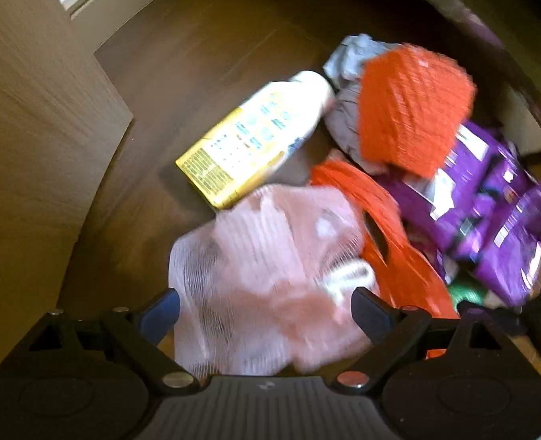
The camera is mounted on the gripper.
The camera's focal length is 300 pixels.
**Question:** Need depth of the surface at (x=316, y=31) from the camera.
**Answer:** About 25.3 cm from the camera.

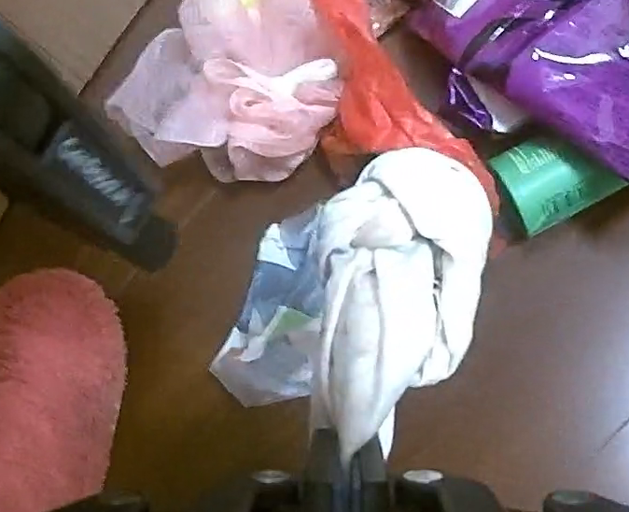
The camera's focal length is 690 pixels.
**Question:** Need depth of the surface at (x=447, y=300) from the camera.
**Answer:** About 13.5 cm from the camera.

